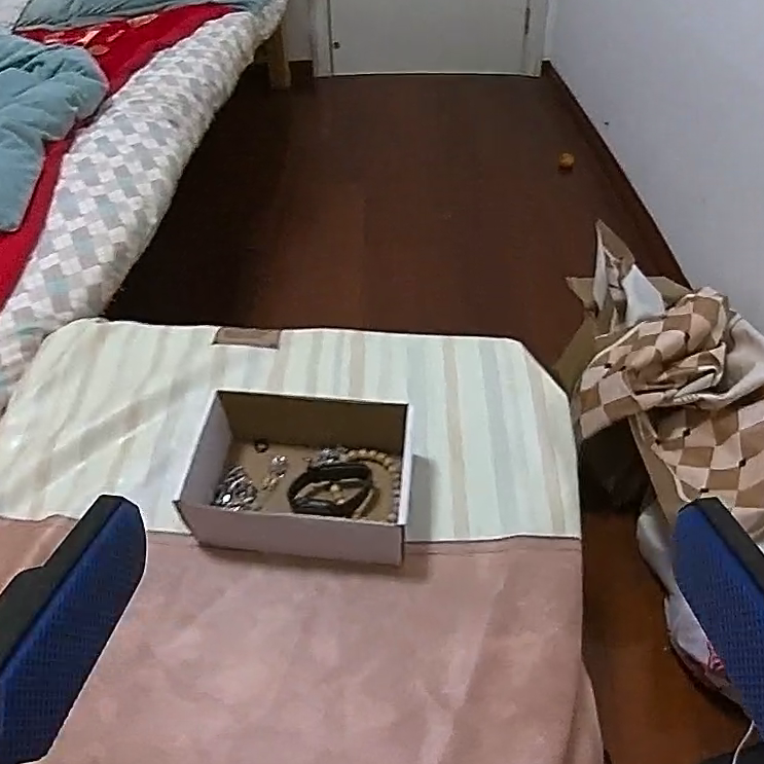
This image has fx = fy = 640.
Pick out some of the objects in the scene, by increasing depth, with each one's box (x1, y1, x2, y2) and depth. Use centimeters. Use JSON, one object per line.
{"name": "silver jewelry", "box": [212, 465, 260, 510], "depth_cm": 54.1}
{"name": "black bracelet", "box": [286, 463, 376, 518], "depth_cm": 55.5}
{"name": "cardboard box", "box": [176, 391, 414, 566], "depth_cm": 57.5}
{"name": "white tissue", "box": [622, 266, 666, 326], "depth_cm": 109.5}

